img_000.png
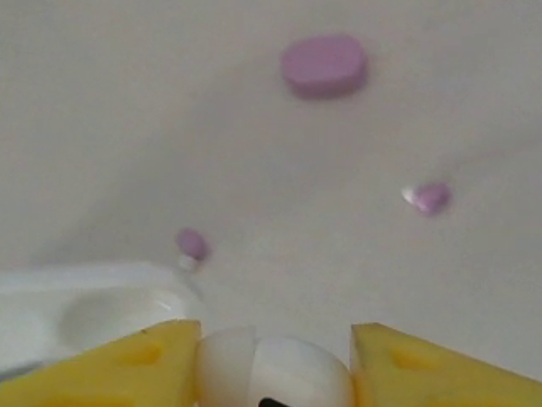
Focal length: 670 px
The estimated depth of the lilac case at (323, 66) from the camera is 0.467 meters.
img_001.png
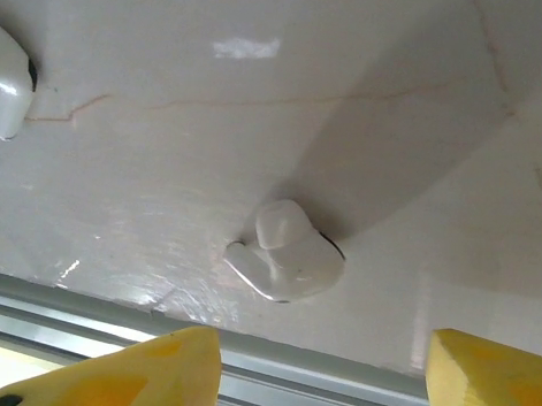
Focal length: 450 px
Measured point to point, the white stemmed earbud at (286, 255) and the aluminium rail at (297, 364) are 0.065 meters apart.
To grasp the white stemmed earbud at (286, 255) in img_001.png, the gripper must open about 0.021 meters.
